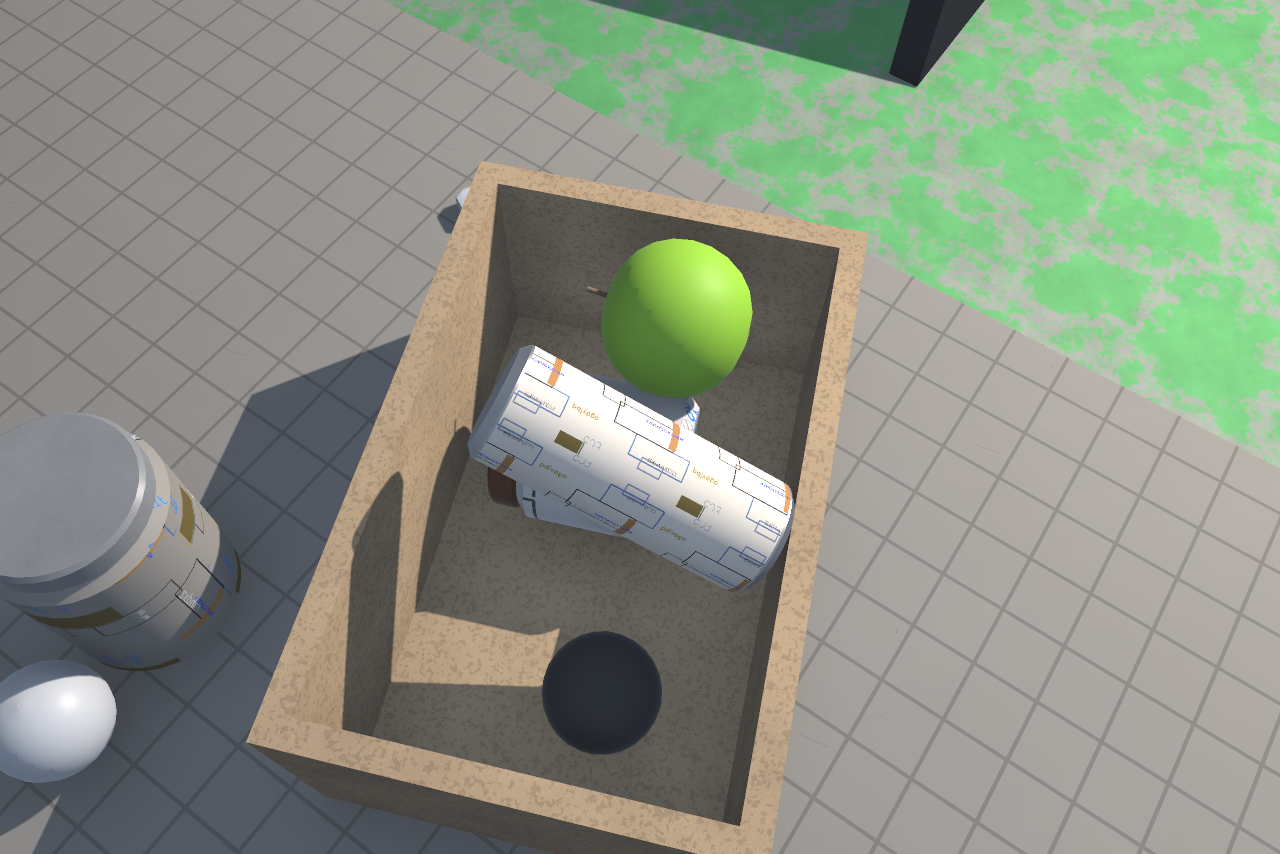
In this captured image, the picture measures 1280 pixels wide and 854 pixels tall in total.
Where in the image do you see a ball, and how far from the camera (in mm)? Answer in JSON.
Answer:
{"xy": [601, 692], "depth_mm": 466}

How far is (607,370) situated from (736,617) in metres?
0.165

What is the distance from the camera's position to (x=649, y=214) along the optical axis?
1.712ft

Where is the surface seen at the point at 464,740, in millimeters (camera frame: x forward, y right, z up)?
(509, -86, -153)

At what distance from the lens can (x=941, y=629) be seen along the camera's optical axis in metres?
0.543

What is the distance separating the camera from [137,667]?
1.688 feet

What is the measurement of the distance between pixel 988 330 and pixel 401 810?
42.8 centimetres

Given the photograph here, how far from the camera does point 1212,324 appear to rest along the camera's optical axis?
1.449 meters

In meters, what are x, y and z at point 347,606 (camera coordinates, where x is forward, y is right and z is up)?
(0.436, -0.122, -0.075)

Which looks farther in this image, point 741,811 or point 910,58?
point 910,58

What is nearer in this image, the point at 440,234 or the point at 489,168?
the point at 489,168

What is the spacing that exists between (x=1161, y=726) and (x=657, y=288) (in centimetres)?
33.3

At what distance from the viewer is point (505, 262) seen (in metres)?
0.575

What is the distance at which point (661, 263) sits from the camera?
1.576 feet

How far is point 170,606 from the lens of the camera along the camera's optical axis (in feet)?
1.581

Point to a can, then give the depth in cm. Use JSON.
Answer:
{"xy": [632, 470], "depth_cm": 41.6}

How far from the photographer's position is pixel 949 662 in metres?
0.534

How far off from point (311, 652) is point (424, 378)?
0.132m

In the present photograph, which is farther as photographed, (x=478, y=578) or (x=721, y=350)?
(x=478, y=578)
